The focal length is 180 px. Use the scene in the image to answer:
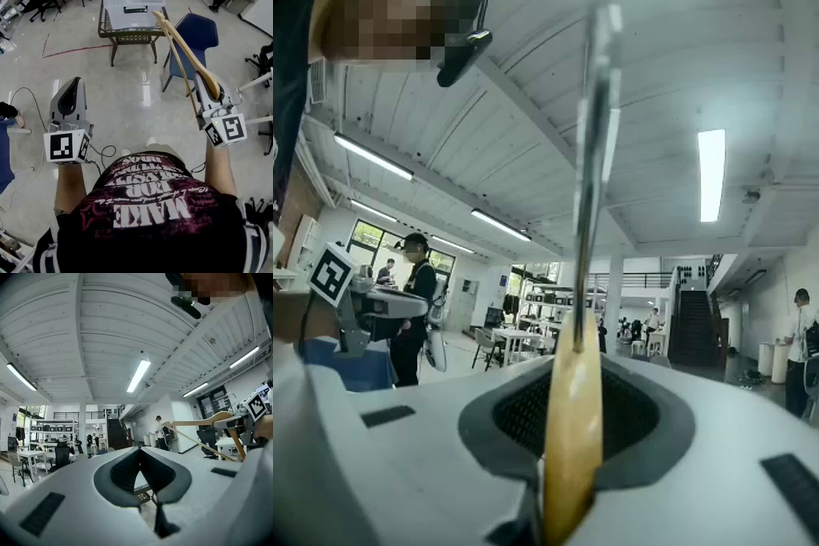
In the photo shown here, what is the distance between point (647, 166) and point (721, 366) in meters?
4.756

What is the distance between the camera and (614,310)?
10.710ft

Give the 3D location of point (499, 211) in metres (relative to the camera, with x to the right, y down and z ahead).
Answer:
(-0.888, -1.118, 3.239)

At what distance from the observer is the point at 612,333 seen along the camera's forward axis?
3197 millimetres

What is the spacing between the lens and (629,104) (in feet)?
3.165

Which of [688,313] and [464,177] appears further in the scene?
[688,313]

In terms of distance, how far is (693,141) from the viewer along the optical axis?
3.341ft

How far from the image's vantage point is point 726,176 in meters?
1.151

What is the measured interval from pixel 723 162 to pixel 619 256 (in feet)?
8.975

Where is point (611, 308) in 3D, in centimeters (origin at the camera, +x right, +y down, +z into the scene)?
(124.7, 69.8, 330.7)

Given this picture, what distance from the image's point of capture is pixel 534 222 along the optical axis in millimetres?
3410

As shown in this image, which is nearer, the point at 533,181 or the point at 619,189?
the point at 619,189

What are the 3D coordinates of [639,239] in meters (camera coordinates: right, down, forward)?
(1.763, -0.652, 3.075)

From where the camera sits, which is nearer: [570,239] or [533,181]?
[533,181]

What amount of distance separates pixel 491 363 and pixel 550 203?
10.387 ft

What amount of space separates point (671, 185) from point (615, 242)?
6.319ft

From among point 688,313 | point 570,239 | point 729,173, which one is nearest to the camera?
point 729,173

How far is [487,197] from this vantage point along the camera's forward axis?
284.4cm

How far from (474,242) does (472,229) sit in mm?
504

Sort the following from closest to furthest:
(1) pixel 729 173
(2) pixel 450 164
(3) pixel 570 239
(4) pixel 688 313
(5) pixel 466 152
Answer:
1. (1) pixel 729 173
2. (5) pixel 466 152
3. (2) pixel 450 164
4. (3) pixel 570 239
5. (4) pixel 688 313

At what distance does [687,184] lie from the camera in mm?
1503

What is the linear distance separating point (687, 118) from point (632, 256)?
2.684m

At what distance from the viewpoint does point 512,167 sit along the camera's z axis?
6.734 ft
